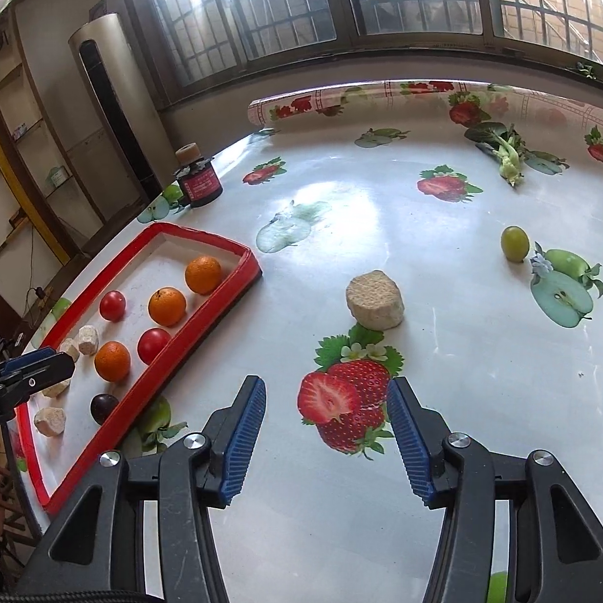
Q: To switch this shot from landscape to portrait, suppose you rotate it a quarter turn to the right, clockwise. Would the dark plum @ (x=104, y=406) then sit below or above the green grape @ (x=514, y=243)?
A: above
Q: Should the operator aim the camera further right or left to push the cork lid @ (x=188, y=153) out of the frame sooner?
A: right
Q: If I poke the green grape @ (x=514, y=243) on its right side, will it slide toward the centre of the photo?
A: yes
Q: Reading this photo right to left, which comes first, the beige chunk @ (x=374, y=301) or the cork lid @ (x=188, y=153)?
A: the beige chunk
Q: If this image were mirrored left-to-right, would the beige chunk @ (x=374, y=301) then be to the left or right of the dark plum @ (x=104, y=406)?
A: left
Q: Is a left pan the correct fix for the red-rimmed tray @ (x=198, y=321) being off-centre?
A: yes
